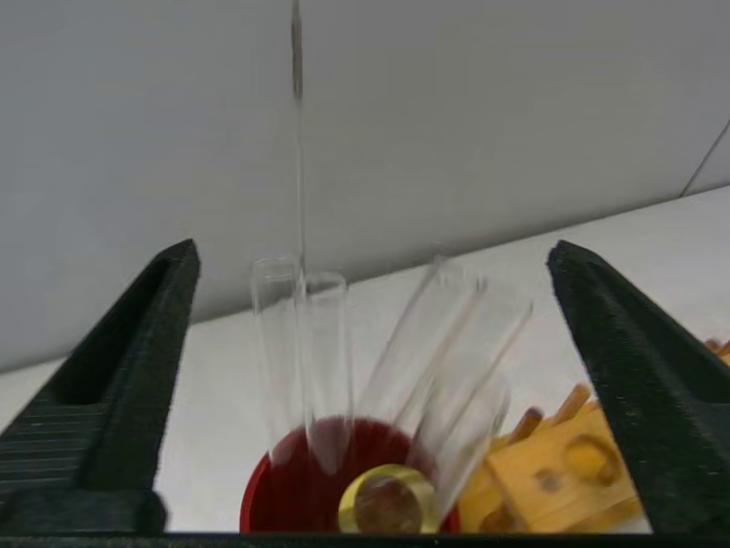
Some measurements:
How far would I have to move to get from the spot at pixel 36,323 to the dark red cup seen at 301,495 in a straight line, in centimetres? 21.4 centimetres
Okay, how far behind the spot at pixel 258,170 does the spot at pixel 255,259 sit, in centimetres? 4.9 centimetres
How far into the scene is the spot at pixel 197,403, counting from the camera, in centimetres? 30.9 centimetres
What's the depth of the dark red cup seen at 301,495 in this frame, in centimetres? 21.2 centimetres
Please tell me the depth of the spot at pixel 564,208 as seen from the camera. Give it in centimetres. 45.0 centimetres
